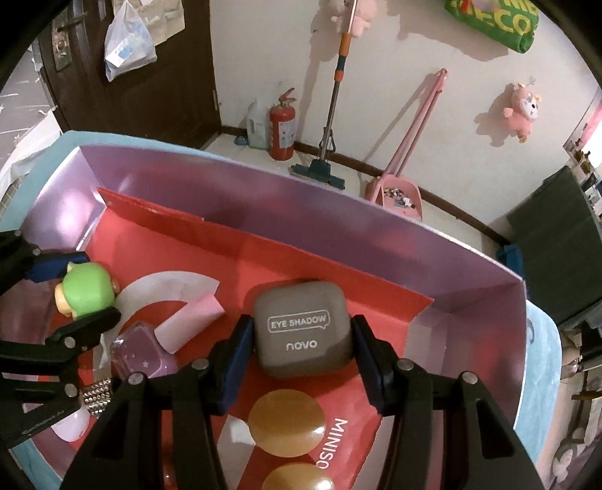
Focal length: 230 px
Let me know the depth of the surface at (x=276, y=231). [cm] The surface at (x=276, y=231) has a depth from the camera of 12 centimetres.
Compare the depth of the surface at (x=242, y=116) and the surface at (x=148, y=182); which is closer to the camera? Between the surface at (x=242, y=116) and the surface at (x=148, y=182), the lens is nearest to the surface at (x=148, y=182).
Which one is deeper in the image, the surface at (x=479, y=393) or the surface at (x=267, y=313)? Looking at the surface at (x=267, y=313) and the surface at (x=479, y=393), the one further back is the surface at (x=267, y=313).
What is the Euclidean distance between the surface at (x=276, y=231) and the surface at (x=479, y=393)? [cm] The distance separating the surface at (x=276, y=231) and the surface at (x=479, y=393) is roughly 12 centimetres.
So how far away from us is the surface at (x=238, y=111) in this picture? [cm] The distance from the camera to the surface at (x=238, y=111) is 108 centimetres.
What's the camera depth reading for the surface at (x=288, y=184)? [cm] The distance between the camera and the surface at (x=288, y=184) comes out to 9 centimetres.
